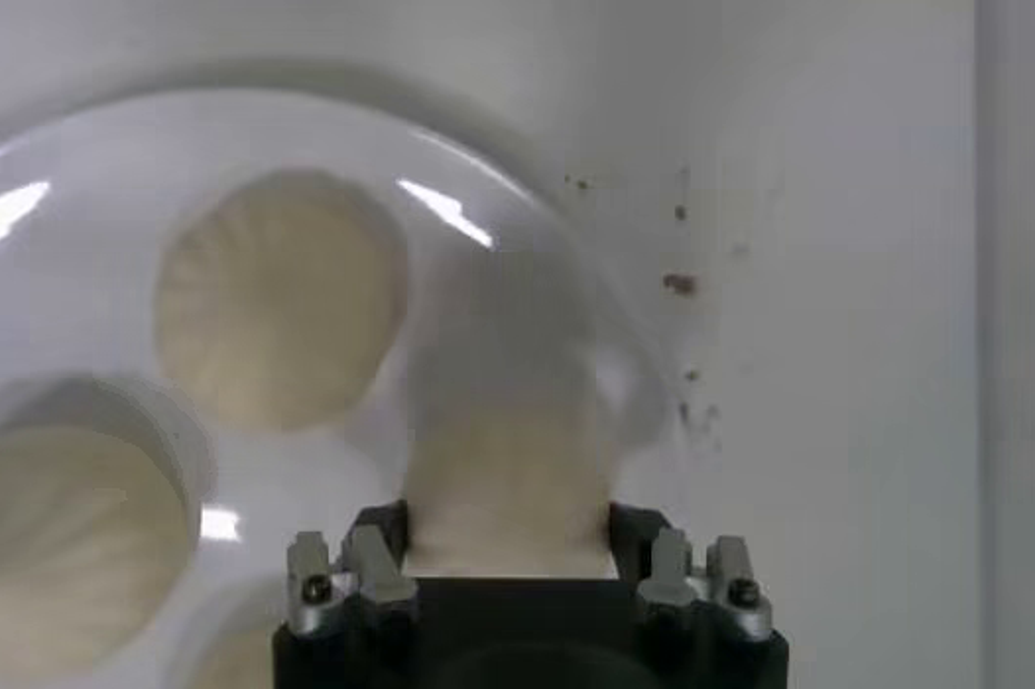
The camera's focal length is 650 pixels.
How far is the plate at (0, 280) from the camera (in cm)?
22.1
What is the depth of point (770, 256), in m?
0.275
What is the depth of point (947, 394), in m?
0.292
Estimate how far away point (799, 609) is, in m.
0.283
